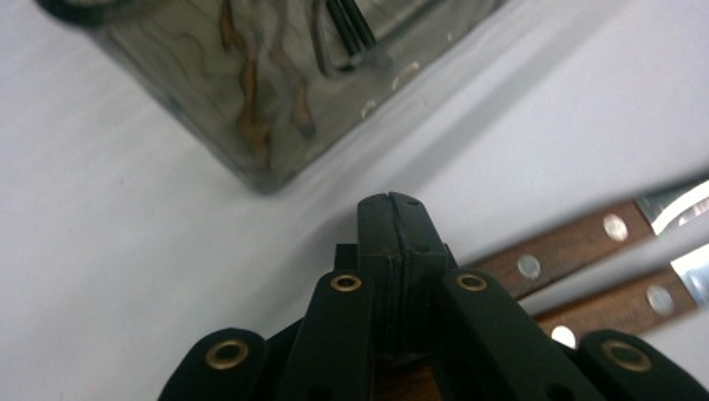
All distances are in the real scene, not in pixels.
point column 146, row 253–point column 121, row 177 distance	0.03m.
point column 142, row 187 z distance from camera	0.13m.
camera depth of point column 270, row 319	0.11m.
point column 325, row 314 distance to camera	0.06m.
